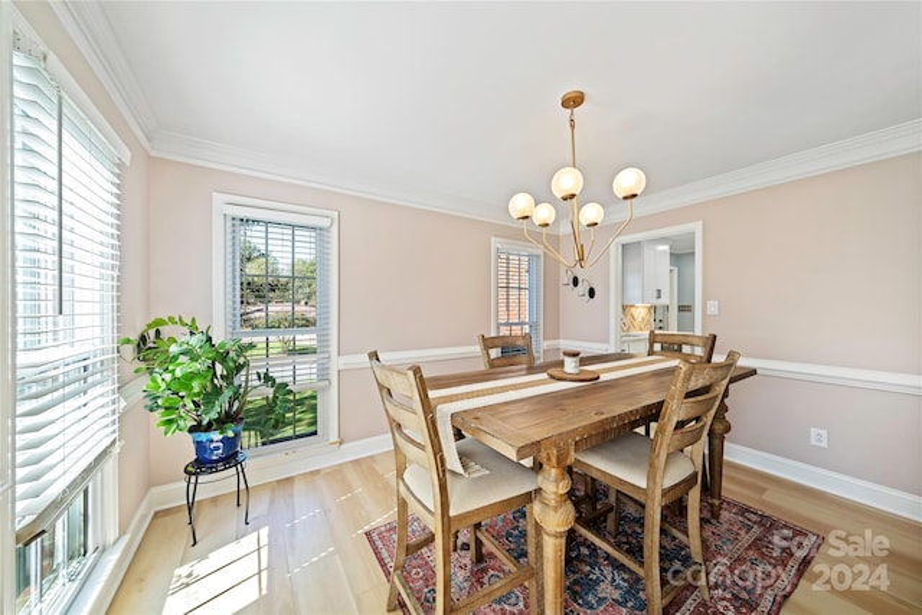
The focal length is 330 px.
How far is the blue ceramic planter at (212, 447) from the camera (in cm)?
182.9
